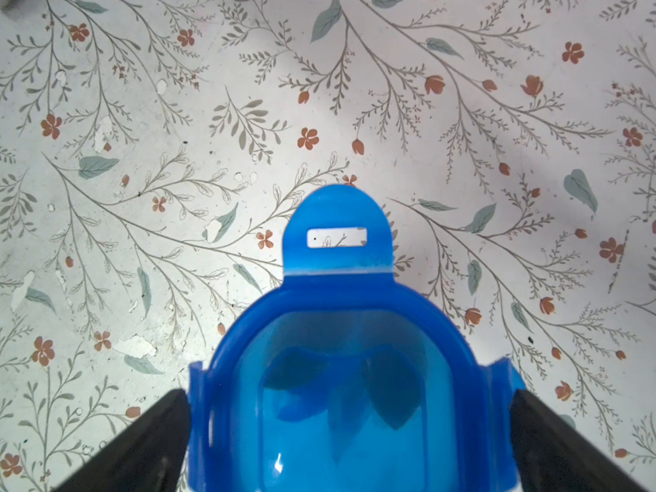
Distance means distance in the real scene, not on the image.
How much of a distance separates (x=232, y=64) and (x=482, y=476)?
28.5cm

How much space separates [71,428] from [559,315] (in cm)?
36.8

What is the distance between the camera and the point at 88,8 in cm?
27.4

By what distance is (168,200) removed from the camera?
26.0 cm

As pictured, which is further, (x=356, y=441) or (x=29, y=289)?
(x=29, y=289)

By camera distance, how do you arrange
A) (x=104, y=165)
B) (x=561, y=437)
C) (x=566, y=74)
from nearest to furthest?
(x=561, y=437) < (x=566, y=74) < (x=104, y=165)

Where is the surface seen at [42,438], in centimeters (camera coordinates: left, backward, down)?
(21.0, -26.4, 13.2)

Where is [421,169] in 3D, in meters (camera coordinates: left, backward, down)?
(-0.072, -0.240, -0.055)

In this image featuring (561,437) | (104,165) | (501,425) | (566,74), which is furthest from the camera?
(104,165)

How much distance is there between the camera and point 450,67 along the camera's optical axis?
24.0cm

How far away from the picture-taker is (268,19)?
25.7cm

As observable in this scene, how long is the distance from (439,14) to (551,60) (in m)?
0.093

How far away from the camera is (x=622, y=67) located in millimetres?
226

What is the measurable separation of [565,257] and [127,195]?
13.25 inches

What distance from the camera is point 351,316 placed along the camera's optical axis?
10.2cm

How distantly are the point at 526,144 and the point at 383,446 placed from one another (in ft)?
0.745

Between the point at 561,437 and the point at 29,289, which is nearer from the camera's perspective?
the point at 561,437

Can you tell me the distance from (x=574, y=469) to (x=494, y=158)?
210mm

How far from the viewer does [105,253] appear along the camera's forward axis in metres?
0.264

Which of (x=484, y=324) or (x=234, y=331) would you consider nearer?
(x=234, y=331)

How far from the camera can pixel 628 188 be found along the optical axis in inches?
8.79

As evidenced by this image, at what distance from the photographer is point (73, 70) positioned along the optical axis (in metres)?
0.273

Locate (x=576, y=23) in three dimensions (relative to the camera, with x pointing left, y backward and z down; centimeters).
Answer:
(-19.5, -23.0, -16.2)
